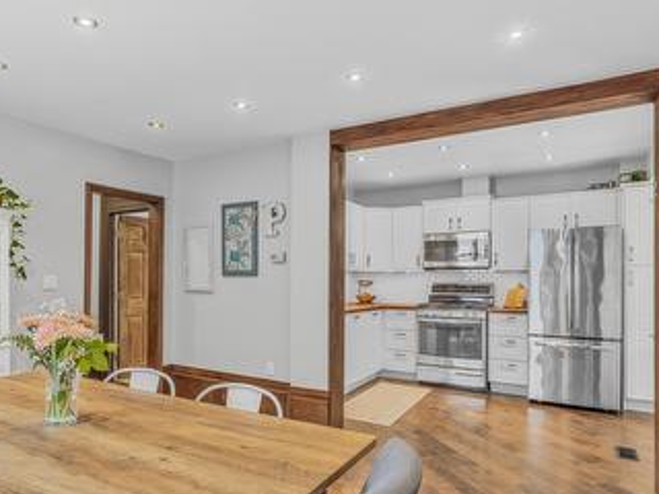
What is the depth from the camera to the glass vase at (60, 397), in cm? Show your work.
Edge pixels: (63, 369), (60, 425)
True size across the view ≈ 19.7 cm
Apparent size = √((63 - 60)² + (425 - 369)²) = 56 px
Focal length ≈ 470 px
Distance = focal length · true size / apparent size = 470 · 19.7 / 56 = 165.3 cm
